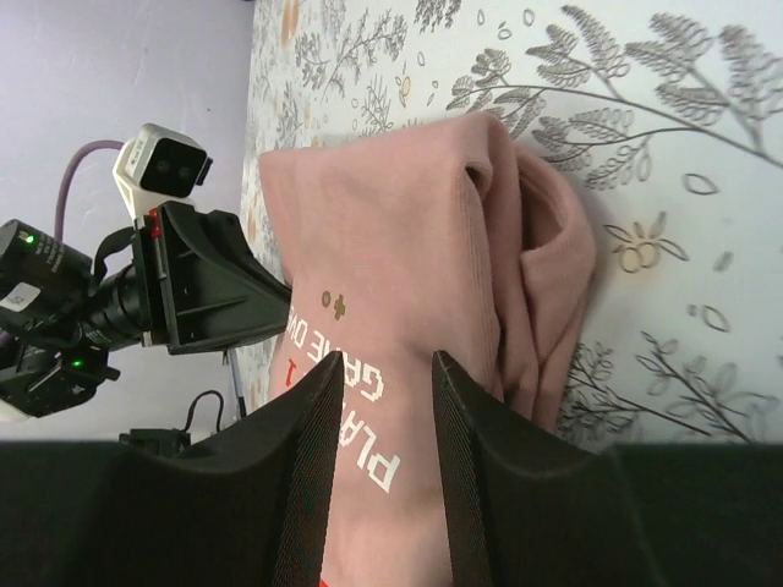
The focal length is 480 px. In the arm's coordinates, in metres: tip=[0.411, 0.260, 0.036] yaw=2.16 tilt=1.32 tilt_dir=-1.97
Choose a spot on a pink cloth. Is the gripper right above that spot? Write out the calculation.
Pink cloth: pixel (433, 237)
Spot straight below the gripper: (414, 359)
Error right in the image ≈ 0.030 m
Error up in the image ≈ 0.033 m
Image right, in the arm's axes = (cos(yaw), sin(yaw)) = (cos(2.16), sin(2.16)) = (-0.556, 0.831)
Image up, in the arm's axes = (-sin(yaw), cos(yaw)) = (-0.831, -0.556)
Move = error right × image right + error up × image up = 0.030 × (-0.556, 0.831) + 0.033 × (-0.831, -0.556) = (-0.044, 0.007) m
Target = tip + move = (0.411, 0.260) + (-0.044, 0.007) = (0.367, 0.267) m
Distance to move = √((-0.044)² + 0.007²) = 0.045 m
Lined up (within 0.02 m)? 0.045 ≥ 0.02, so no
